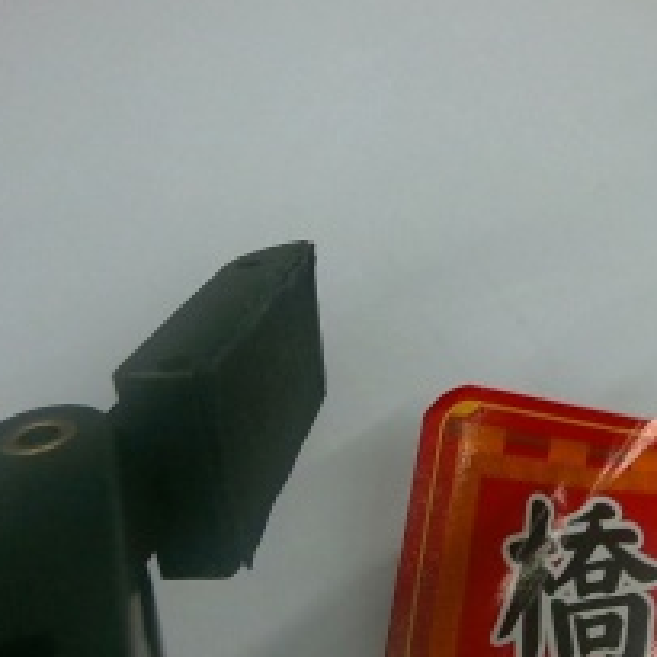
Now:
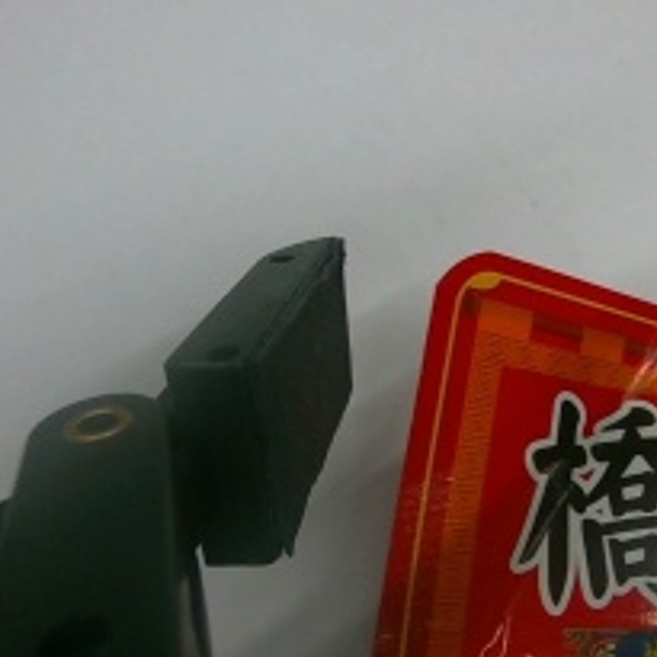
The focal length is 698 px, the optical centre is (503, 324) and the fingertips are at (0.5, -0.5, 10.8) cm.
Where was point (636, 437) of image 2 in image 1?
[598, 528]
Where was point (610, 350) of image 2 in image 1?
[575, 456]
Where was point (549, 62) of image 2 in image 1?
[534, 190]
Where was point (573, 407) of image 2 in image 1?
[543, 505]
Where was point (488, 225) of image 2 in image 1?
[475, 339]
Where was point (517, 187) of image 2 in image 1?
[504, 306]
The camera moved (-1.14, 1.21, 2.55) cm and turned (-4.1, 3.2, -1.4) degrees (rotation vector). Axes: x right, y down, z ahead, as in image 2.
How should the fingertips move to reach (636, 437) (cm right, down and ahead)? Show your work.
Same point in image 1: (598, 528)
Lens distortion: small
With the camera's turn undone = (598, 528) rotated by (4.1, -3.2, 1.4) degrees = (553, 476)
Parallax in x = 553 - 636 = -83 px
Pixels from centre = 553 - 503 = 50 px
Depth = (focal length * move right - pixels from centre * move ahead) / parallax = (698 * (-1.14) - 50 * 2.55) / (-83) = (-795.72 - 127.5) / (-83) = -923.22 / (-83) = 11.1 cm
Right of the camera = (x - centre x) * depth / focal length = (636 - 503) * 11.1 / 698 = 2.1 cm
Down from the camera = (y - centre y) * depth / focal length = (437 - 324) * 11.1 / 698 = 1.8 cm
From the fingertips = (right, down, depth) - fingertips = (2.1, 1.8, 11.1) - (0.5, -0.5, 10.8) = (1.6, 2.3, 0.3) cm
Would the fingertips close on that exact spot? no
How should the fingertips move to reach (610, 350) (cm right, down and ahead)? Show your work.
Same point in image 1: (575, 456)
Lens distortion: small
With the camera's turn undone = (575, 456) rotated by (4.1, -3.2, 1.4) degrees = (533, 406)
Parallax in x = 533 - 610 = -77 px
Pixels from centre = 533 - 503 = 30 px
Depth = (focal length * move right - pixels from centre * move ahead) / parallax = (698 * (-1.14) - 30 * 2.55) / (-77) = (-795.72 - 76.5) / (-77) = -872.22 / (-77) = 11.3 cm
Right of the camera = (x - centre x) * depth / focal length = (610 - 503) * 11.3 / 698 = 1.7 cm
Down from the camera = (y - centre y) * depth / focal length = (350 - 324) * 11.3 / 698 = 0.4 cm
From the fingertips = (right, down, depth) - fingertips = (1.7, 0.4, 11.3) - (0.5, -0.5, 10.8) = (1.2, 0.9, 0.5) cm
Would the fingertips close on that exact spot? maybe
